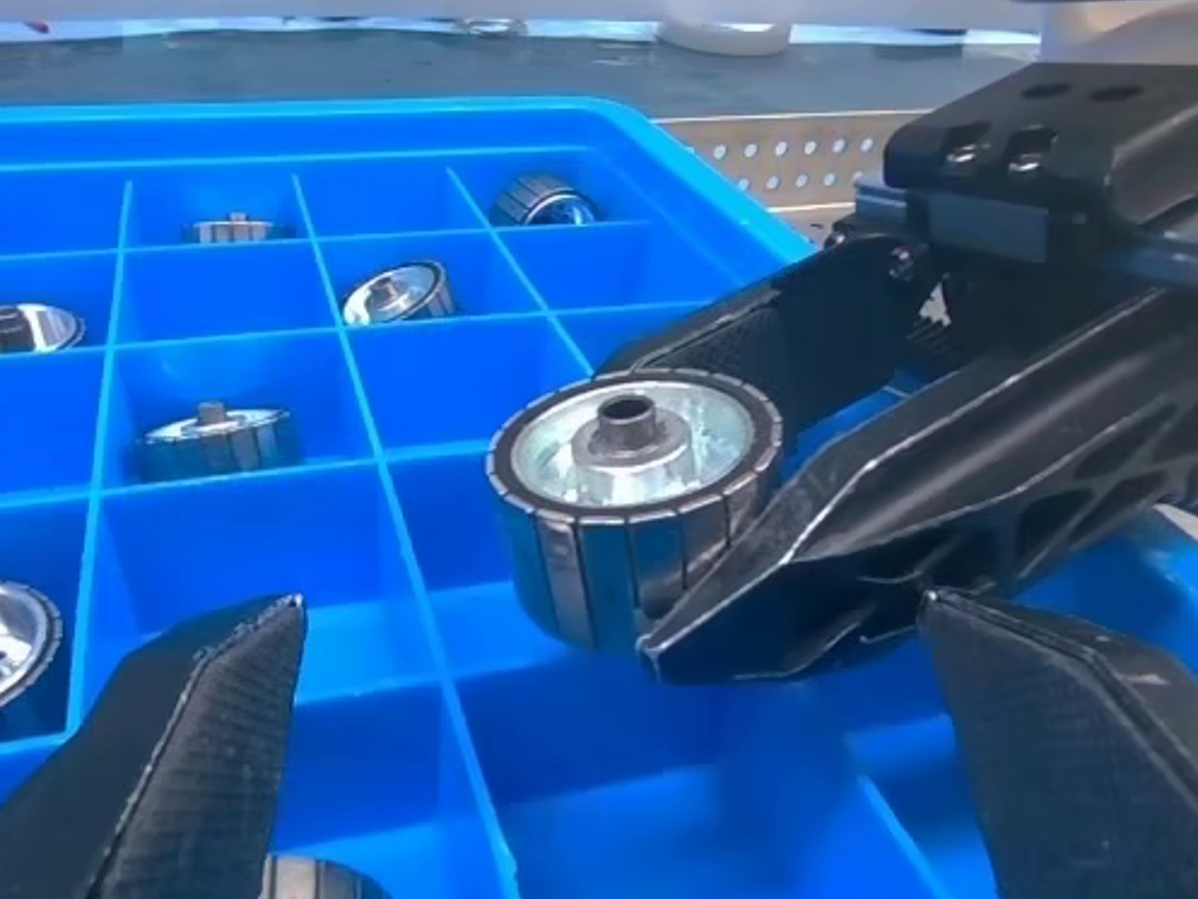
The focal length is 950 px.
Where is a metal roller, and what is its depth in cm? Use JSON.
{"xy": [630, 473], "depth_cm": 12.2}
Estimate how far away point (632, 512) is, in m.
0.115
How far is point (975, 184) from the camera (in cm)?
13.6
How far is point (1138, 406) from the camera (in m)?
0.110
